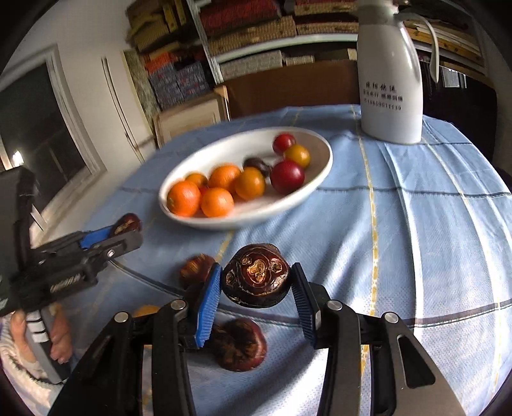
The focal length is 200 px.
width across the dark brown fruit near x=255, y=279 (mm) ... 38
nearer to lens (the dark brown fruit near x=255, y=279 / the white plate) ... dark brown fruit
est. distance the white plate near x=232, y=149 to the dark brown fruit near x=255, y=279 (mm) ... 315
